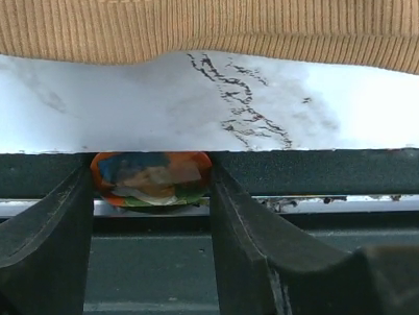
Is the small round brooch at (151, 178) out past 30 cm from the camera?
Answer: No.
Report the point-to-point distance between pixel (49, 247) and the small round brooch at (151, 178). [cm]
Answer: 5.3 cm.
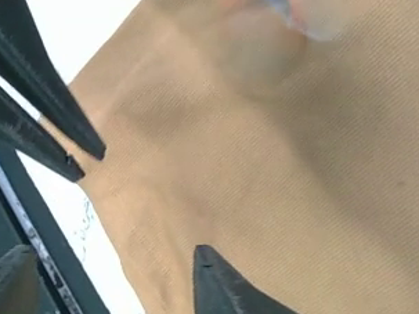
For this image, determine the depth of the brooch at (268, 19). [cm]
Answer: 26.7 cm.
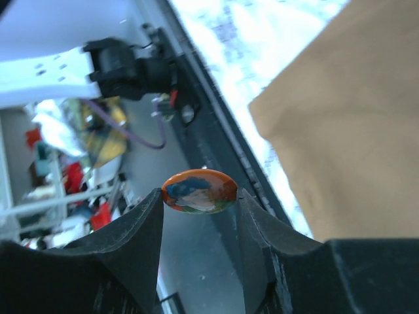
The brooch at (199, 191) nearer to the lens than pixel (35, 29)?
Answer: Yes.
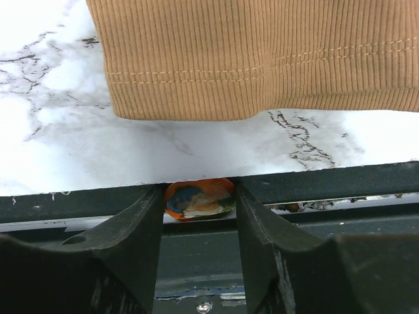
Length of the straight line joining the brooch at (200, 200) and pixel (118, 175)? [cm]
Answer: 4.3 cm.
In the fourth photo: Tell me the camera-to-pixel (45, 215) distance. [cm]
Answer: 14.8 cm.
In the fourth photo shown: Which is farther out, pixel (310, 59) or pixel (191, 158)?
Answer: Pixel (191, 158).
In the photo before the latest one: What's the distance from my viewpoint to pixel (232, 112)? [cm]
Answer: 36.9 cm.
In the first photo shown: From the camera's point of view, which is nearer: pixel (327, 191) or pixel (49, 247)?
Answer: Pixel (49, 247).
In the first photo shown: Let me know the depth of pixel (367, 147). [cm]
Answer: 12.5 cm.
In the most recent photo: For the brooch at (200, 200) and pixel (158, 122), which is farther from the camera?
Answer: The brooch at (200, 200).
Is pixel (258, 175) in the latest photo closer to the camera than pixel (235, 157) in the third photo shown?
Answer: Yes.
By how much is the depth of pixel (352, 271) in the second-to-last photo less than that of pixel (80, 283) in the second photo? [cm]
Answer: 30.4 cm.
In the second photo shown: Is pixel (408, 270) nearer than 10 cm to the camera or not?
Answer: No.
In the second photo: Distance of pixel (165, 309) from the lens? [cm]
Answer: 29.5 cm.
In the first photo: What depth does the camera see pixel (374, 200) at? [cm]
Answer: 15.2 cm.
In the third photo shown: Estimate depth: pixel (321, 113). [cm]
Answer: 25.3 cm.
